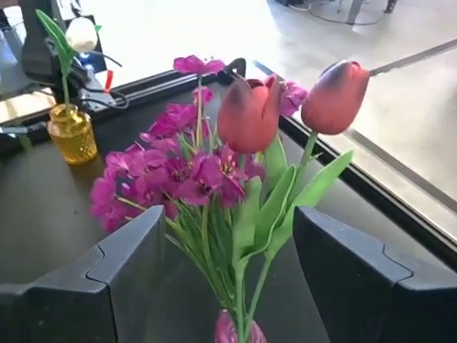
<question>In an upside-down mirrored copy of this picture, flipped only top to bottom, which half holds the white tulip @ [81, 34]: left or right?</question>
<answer>left</answer>
<question>If the white tulip @ [81, 34] stays put and the bouquet @ [229, 228] is nudged so they separate, which way is the bouquet @ [229, 228] nudged, right or left, as the camera sees it?</question>
<answer>right</answer>
<question>If a sensor reports each object's distance from the lens in meters, which reading would be higher, the bouquet @ [229, 228] or the white tulip @ [81, 34]?</question>
<answer>the white tulip</answer>
<question>When handing tools across in bottom-to-top image order, which of the bouquet @ [229, 228] or the white tulip @ [81, 34] passes over last?</question>
<answer>the white tulip</answer>
